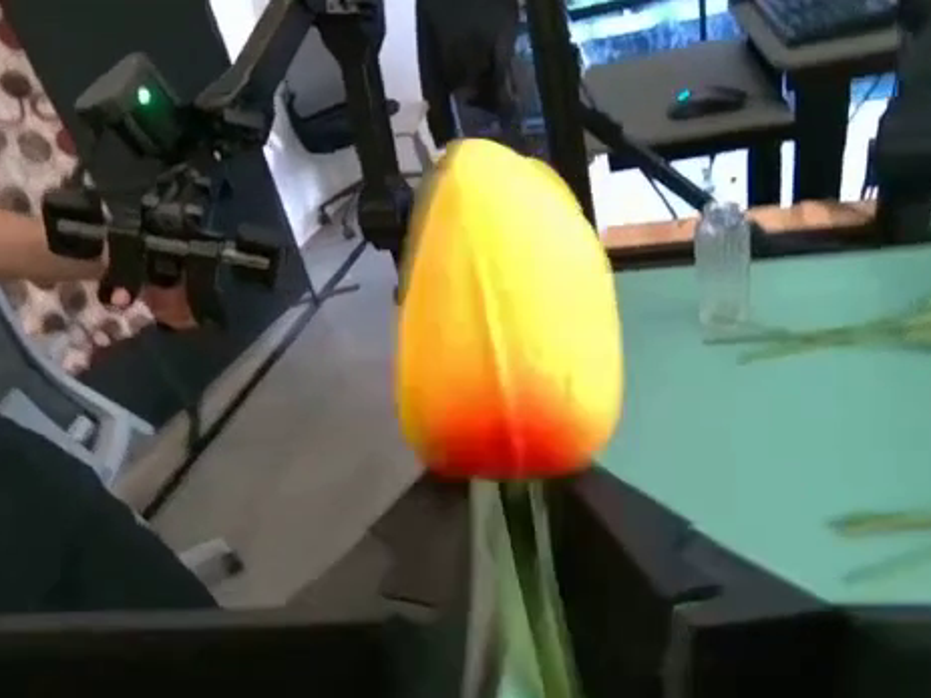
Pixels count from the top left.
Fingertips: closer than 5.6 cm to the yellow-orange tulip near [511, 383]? yes
